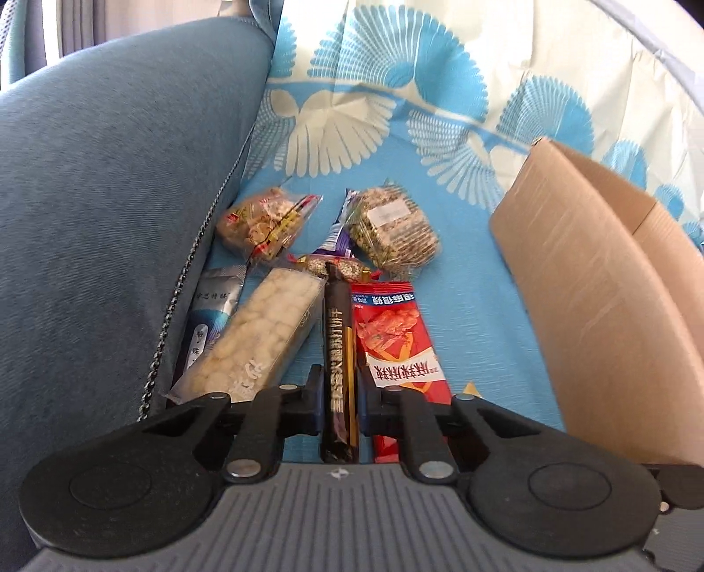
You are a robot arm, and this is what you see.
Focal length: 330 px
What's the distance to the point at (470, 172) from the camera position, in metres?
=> 0.418
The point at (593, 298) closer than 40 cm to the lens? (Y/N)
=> Y.
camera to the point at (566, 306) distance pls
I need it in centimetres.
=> 22.8
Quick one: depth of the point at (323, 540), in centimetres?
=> 4.3
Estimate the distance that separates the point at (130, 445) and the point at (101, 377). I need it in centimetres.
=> 5.2
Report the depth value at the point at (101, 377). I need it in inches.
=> 3.7
